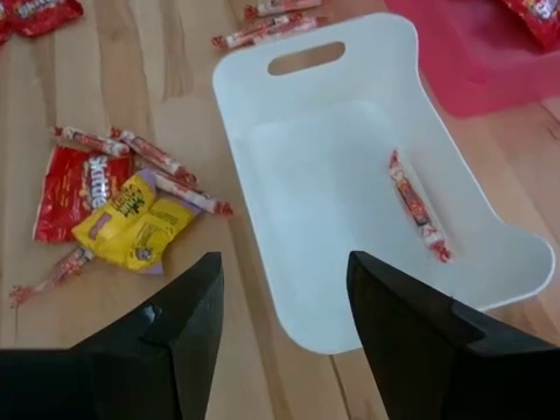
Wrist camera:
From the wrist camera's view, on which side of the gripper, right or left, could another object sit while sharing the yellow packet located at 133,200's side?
left
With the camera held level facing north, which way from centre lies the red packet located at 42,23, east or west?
west
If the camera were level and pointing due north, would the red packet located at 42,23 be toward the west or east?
west
